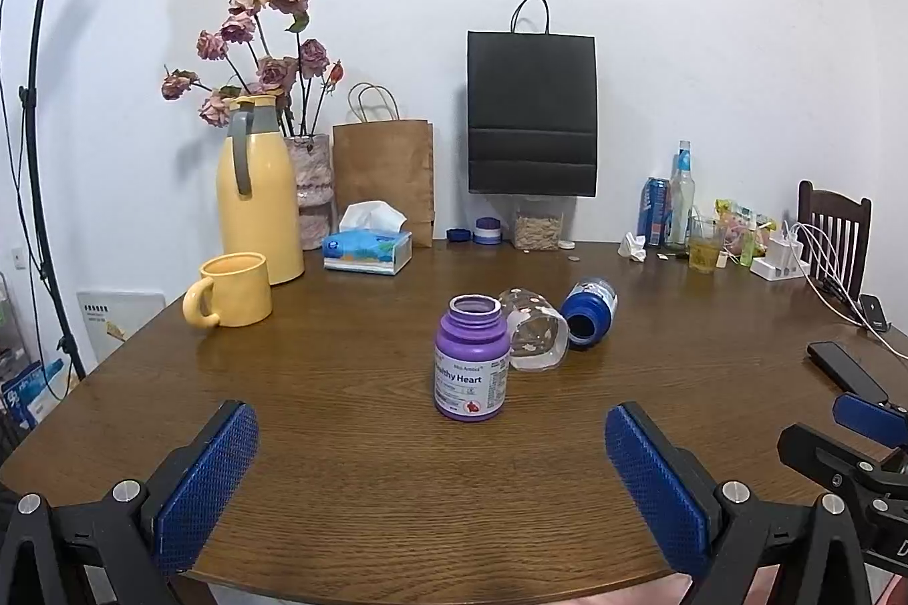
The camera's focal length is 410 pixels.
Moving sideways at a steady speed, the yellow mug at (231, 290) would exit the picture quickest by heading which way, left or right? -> Left.
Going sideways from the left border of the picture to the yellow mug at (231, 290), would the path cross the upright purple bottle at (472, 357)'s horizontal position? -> No.
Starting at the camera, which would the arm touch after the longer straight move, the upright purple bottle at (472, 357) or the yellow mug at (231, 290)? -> The yellow mug.
